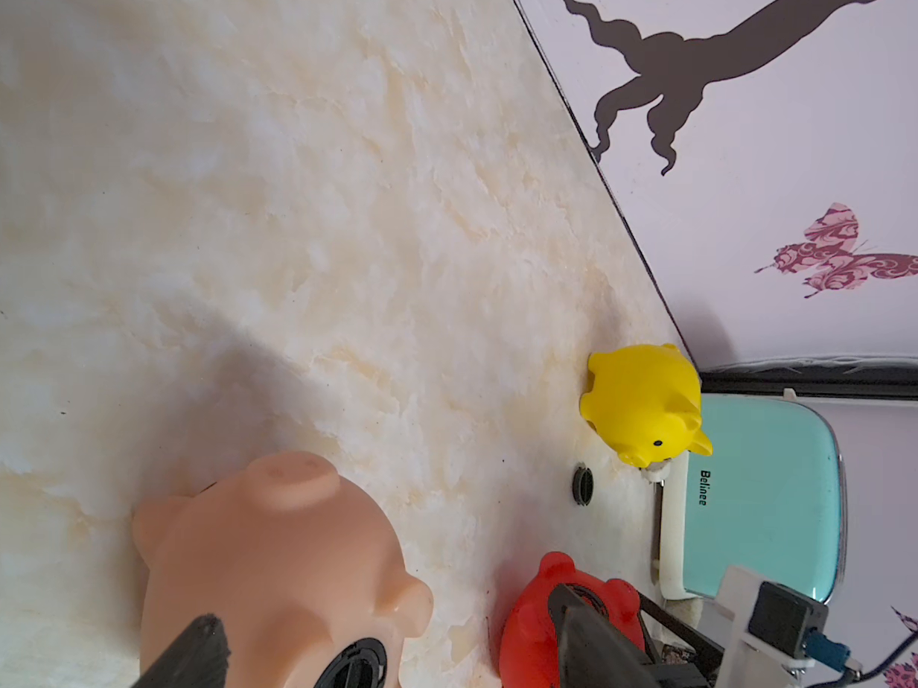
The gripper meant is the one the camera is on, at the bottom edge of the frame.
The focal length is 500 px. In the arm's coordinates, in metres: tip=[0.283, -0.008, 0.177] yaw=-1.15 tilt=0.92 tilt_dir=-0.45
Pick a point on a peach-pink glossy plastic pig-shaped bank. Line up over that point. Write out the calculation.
Peach-pink glossy plastic pig-shaped bank: pixel (281, 554)
Where the gripper would land: (112, 509)
Error right in the image ≈ 0.026 m
Error up in the image ≈ -0.005 m
Image right, in the arm's axes = (cos(yaw), sin(yaw)) = (cos(-1.15), sin(-1.15)) = (0.408, -0.913)
Image up, in the arm's axes = (-sin(yaw), cos(yaw)) = (0.913, 0.408)
Move = error right × image right + error up × image up = 0.026 × (0.408, -0.913) + (-0.005) × (0.913, 0.408) = (0.006, -0.026) m
Target = tip + move = (0.283, -0.008) + (0.006, -0.026) = (0.289, -0.034) m
Length of the move = √(0.006² + (-0.026)²) = 0.027 m
Lined up already (within 0.02 m)? 0.027 ≥ 0.02, so no
